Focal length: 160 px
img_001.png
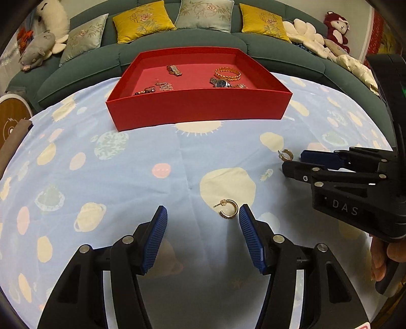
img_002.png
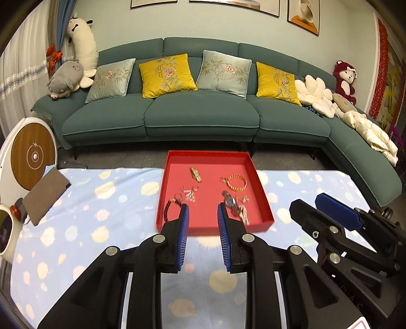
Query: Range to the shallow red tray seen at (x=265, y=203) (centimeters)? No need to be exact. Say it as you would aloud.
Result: Thirty-four centimetres.
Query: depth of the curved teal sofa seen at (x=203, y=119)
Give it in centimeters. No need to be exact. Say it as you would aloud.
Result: Eighty-eight centimetres.
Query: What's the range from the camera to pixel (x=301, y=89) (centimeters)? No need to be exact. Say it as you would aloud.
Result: One hundred seventeen centimetres.
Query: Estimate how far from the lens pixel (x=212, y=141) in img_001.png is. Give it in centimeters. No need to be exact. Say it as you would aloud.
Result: Eighteen centimetres.
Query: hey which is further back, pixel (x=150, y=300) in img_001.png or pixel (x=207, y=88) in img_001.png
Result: Pixel (x=207, y=88) in img_001.png.
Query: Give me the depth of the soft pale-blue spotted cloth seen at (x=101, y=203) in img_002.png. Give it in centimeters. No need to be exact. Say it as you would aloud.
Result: Thirty-five centimetres.
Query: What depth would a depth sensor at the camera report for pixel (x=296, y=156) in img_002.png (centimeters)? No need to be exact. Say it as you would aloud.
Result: One hundred twenty-six centimetres.
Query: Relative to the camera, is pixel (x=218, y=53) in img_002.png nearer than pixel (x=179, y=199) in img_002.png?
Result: No.
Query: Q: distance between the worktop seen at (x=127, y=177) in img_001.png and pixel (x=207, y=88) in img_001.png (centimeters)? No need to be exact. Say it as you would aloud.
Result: Thirteen centimetres.
